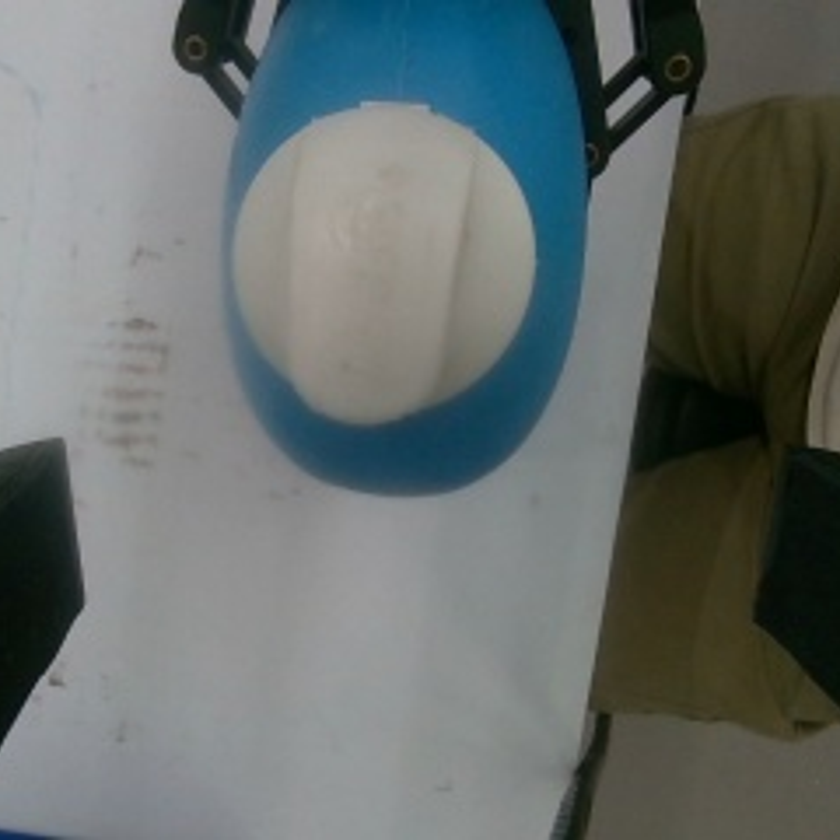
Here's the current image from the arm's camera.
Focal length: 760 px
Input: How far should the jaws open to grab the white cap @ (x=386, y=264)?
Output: My estimate is 31 mm.
